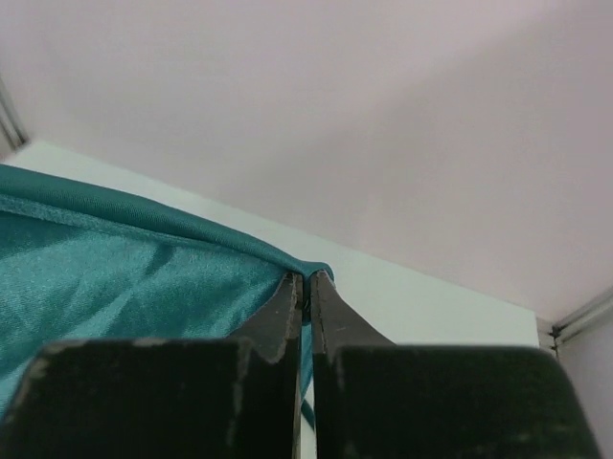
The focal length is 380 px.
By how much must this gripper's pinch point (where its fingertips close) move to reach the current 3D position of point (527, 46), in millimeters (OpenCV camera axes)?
(245, -227, 267)

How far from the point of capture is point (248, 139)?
0.620 metres

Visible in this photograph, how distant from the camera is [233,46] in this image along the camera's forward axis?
0.512m

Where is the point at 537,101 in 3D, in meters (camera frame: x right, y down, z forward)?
(0.279, -0.160, 0.455)

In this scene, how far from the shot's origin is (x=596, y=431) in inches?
23.08

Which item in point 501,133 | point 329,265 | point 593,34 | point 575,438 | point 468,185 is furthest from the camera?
point 329,265

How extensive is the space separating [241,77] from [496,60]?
33.7 cm

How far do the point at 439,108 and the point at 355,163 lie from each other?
0.153 metres

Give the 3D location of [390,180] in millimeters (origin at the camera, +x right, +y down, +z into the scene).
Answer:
(127, -84, 600)

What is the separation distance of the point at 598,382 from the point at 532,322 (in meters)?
0.131

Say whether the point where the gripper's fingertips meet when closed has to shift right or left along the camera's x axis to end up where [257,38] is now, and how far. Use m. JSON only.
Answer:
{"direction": "left", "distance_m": 0.070}

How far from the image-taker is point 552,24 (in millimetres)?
397

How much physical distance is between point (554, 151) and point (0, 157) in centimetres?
100.6

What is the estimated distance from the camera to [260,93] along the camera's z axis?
1.816 feet

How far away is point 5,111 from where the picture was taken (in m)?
0.734

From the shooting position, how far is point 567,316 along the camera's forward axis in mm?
710

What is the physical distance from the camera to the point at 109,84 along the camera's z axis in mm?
619

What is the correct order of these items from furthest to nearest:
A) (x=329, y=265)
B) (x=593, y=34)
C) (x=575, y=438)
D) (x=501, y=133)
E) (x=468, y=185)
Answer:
(x=329, y=265) → (x=468, y=185) → (x=501, y=133) → (x=593, y=34) → (x=575, y=438)

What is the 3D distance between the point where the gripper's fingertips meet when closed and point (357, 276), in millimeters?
568

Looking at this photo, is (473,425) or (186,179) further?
(186,179)

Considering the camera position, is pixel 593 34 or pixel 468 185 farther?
pixel 468 185

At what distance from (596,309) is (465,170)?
377 mm

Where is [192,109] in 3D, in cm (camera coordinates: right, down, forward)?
(-19.4, -20.1, 60.8)

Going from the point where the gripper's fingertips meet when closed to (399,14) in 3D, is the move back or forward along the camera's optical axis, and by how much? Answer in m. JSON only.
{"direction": "forward", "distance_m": 0.280}

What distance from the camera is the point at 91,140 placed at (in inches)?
28.68

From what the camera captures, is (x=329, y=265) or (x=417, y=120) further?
(x=329, y=265)

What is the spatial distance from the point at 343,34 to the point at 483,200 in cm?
32.1
